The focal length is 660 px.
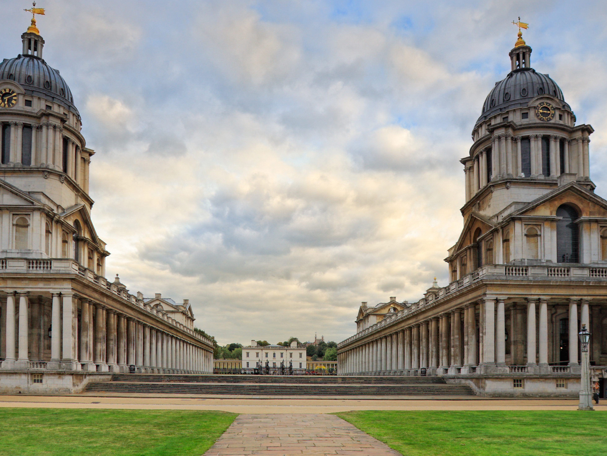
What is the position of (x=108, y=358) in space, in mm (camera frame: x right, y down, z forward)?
(-17928, 12025, 60666)

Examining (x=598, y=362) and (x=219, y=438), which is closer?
(x=219, y=438)

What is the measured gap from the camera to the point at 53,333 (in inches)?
1928

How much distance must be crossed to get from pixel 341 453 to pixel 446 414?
14062mm

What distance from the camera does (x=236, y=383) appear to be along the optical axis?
48353 millimetres

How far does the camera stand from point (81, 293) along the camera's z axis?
51.6 meters

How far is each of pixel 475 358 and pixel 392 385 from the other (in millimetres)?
12149

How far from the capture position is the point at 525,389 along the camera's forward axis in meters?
47.8

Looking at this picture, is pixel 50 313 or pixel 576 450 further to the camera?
pixel 50 313

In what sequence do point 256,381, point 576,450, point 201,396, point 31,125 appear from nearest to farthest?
point 576,450
point 201,396
point 256,381
point 31,125

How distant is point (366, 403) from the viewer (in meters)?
36.6

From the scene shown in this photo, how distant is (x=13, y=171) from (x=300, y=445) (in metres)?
54.0

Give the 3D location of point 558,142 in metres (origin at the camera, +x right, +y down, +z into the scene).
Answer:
(25.71, -8.60, 66.70)

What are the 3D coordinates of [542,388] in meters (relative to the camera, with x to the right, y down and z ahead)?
(17.31, 11.59, 48.02)

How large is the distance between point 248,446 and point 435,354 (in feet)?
166

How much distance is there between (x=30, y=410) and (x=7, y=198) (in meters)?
31.2

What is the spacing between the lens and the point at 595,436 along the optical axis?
69.7 feet

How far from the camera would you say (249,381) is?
1987 inches

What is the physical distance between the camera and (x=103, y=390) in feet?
154

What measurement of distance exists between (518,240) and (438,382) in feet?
46.7

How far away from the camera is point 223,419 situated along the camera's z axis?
85.0 feet

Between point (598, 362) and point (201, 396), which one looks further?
point (598, 362)

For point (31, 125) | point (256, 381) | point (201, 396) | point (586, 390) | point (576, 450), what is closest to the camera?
point (576, 450)
